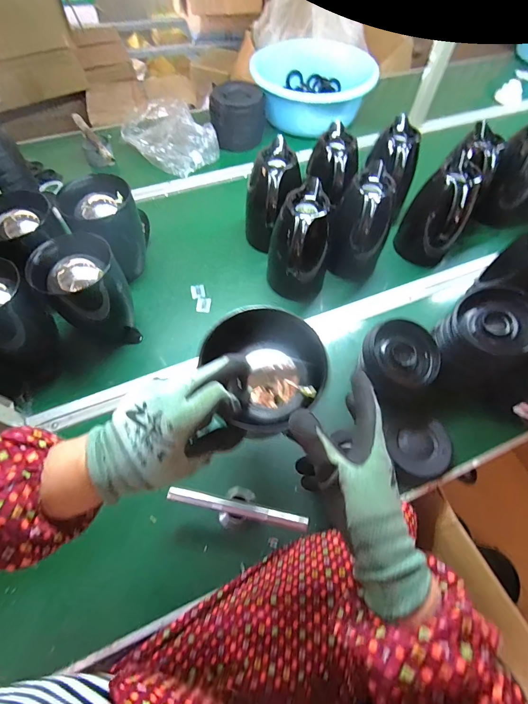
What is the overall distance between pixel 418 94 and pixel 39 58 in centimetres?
132.9

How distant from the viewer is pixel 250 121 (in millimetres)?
983

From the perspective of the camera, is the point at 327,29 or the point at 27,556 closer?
the point at 27,556

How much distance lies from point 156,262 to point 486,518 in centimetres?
109.0

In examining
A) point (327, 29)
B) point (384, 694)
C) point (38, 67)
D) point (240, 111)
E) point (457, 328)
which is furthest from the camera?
point (327, 29)

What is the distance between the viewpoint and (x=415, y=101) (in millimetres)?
1023

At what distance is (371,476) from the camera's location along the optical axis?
269 mm

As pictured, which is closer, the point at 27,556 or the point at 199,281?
the point at 27,556

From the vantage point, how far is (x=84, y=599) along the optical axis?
0.471 metres

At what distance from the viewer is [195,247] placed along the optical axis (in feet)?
2.694

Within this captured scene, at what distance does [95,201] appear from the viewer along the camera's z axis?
0.621 metres

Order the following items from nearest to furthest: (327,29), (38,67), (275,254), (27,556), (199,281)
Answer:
1. (27,556)
2. (275,254)
3. (199,281)
4. (38,67)
5. (327,29)

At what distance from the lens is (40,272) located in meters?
0.536

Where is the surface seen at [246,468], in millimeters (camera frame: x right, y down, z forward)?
(-32, 210, 597)

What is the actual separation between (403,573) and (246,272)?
655 mm

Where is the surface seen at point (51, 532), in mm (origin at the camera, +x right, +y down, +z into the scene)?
(-164, 139, 257)

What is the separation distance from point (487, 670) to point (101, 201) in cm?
78.2

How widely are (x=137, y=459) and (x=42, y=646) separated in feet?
1.320

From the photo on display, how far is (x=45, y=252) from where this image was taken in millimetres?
539

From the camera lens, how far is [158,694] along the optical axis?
24.9cm

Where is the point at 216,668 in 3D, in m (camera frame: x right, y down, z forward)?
(-0.051, 0.340, 0.356)

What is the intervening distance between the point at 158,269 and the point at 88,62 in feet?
4.029

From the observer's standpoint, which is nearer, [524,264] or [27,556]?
[27,556]
